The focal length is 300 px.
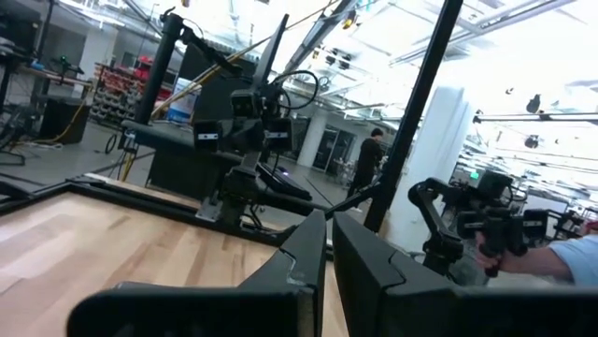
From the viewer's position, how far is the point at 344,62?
4.53m

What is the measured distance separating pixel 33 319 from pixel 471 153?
15.389ft

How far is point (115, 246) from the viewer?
0.43m

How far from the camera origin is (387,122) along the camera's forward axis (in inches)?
180.92

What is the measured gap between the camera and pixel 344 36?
4.46m

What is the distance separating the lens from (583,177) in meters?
3.41

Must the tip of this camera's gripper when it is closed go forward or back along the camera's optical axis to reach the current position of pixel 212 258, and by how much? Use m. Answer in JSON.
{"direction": "forward", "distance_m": 0.381}

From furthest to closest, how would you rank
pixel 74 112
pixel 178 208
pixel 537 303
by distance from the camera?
pixel 74 112 → pixel 178 208 → pixel 537 303

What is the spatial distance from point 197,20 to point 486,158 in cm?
447.2

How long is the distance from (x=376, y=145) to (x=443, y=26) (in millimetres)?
3435

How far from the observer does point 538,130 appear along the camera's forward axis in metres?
3.83

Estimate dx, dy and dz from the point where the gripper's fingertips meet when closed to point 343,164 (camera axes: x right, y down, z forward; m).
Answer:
(0.628, -0.131, 4.517)

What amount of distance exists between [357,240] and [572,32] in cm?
414.4

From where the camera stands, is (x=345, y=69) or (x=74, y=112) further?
(x=345, y=69)

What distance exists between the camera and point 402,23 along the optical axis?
387.6 cm

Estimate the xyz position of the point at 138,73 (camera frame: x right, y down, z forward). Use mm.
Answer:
(-2139, -1287, 3944)

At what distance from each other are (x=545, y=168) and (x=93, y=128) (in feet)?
19.04

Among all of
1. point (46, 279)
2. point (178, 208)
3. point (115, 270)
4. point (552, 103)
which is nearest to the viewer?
point (46, 279)

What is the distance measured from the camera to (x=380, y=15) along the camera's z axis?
3.89 m

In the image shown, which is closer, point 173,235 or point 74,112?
point 173,235

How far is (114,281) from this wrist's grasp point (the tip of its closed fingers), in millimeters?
371

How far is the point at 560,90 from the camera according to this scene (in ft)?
12.01

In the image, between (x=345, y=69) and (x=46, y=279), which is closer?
(x=46, y=279)

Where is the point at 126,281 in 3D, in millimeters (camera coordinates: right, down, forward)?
(-219, 137, 376)

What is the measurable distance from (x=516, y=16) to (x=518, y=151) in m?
1.80

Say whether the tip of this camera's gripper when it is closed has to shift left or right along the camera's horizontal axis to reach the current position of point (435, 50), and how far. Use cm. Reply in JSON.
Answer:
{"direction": "right", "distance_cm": 30.2}

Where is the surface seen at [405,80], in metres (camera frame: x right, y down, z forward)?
(1.558, -1.350, 4.496)
